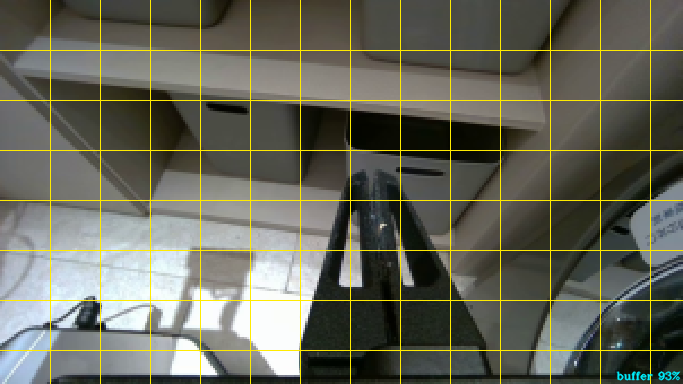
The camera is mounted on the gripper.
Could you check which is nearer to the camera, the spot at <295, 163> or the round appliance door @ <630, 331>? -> The round appliance door @ <630, 331>.
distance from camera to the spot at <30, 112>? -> About 53.6 cm.
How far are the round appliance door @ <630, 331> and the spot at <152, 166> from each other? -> About 88.4 cm.
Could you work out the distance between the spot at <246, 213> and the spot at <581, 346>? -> About 67.8 cm.
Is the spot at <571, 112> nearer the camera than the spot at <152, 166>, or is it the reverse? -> The spot at <571, 112>.
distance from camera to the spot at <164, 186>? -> About 84.3 cm.
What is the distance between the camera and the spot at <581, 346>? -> About 30.4 cm.
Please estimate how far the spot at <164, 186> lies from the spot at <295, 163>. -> About 34.2 cm.
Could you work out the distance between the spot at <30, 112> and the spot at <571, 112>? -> About 75.7 cm.
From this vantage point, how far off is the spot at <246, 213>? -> About 81.4 cm.
